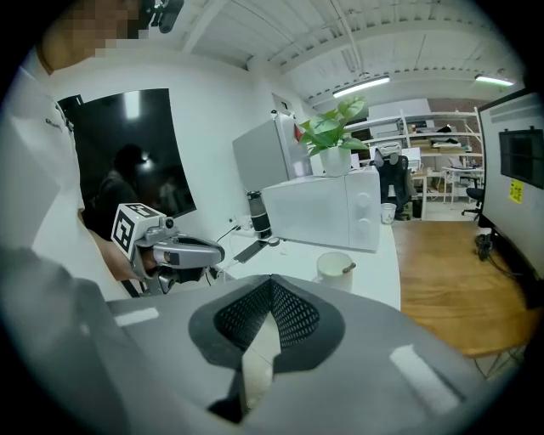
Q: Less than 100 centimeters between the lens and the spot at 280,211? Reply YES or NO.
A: YES.
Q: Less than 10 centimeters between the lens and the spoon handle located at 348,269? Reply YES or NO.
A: NO.
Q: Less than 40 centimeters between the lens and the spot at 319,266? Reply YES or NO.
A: YES.
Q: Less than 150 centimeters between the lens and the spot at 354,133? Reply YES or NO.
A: NO.
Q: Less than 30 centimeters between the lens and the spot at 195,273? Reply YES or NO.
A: YES.
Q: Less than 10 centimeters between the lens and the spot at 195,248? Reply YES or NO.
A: NO.
